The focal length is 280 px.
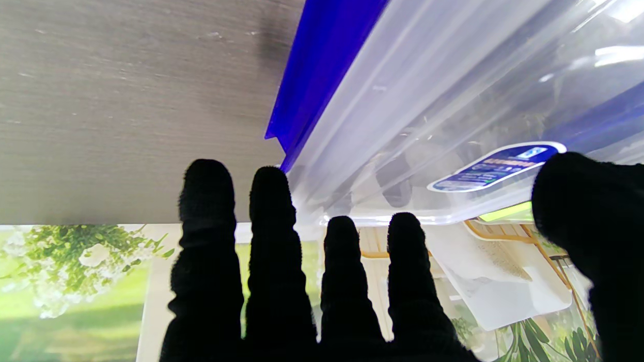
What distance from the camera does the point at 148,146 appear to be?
21.1 cm

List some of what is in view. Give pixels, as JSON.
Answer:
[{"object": "lid", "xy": [453, 96]}, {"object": "blue label", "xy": [497, 166]}]

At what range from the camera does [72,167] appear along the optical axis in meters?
0.230

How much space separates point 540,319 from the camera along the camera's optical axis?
1.717 ft

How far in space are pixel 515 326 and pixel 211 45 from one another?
63.6 cm

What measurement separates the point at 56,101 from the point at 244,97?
10.4cm

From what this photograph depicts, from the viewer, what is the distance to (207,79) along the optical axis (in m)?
0.154

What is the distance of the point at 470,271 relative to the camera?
1.763 ft

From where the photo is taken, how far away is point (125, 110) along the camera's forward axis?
6.74 inches

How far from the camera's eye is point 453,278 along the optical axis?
20.59 inches

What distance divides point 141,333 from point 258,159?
29.2 centimetres

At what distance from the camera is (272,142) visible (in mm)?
223

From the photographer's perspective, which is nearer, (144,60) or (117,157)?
(144,60)

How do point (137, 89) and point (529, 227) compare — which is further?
point (529, 227)

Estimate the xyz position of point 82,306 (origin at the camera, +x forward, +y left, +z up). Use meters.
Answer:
(0.347, 0.293, -0.154)

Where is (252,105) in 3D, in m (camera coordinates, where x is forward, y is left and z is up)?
(0.178, 0.044, 0.048)

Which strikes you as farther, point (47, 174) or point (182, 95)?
point (47, 174)

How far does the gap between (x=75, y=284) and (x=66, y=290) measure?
11mm
